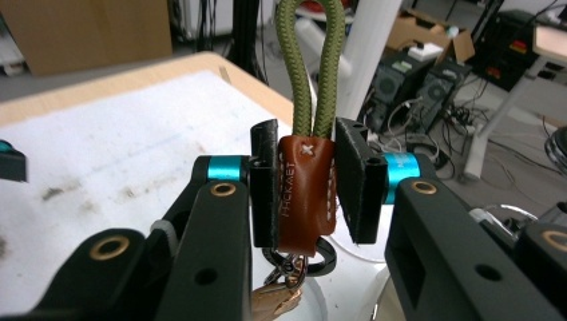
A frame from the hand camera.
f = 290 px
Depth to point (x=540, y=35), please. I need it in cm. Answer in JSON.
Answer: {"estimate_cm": 106.5}
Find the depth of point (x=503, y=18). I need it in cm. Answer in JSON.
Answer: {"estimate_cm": 212.9}
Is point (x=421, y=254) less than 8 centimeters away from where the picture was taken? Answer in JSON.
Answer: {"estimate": true}
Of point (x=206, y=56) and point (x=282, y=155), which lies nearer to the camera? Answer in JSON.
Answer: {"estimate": "point (x=282, y=155)"}
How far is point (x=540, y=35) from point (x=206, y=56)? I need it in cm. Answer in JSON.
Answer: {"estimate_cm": 122.8}
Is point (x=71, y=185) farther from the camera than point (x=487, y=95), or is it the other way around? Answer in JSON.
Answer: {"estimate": "point (x=487, y=95)"}
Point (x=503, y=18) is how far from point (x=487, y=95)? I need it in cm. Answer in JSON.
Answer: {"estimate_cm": 60.1}
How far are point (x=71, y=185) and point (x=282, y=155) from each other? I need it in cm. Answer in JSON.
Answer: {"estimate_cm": 30.8}
